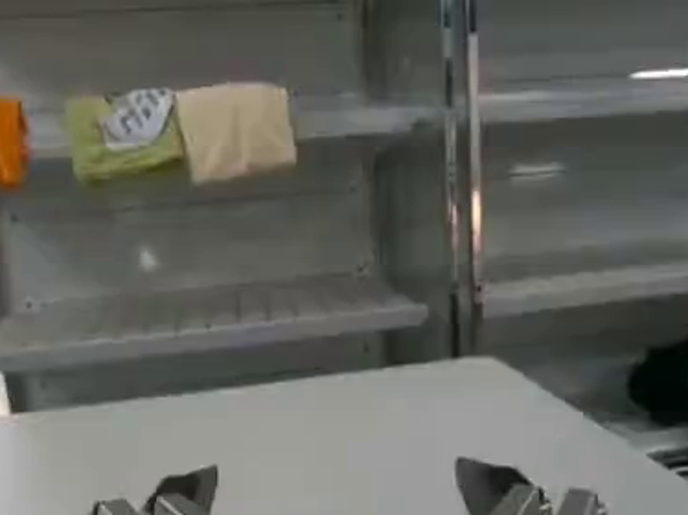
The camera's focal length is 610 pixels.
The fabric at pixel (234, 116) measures 18.5 cm across.
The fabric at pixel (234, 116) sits 105.4 cm from the camera.
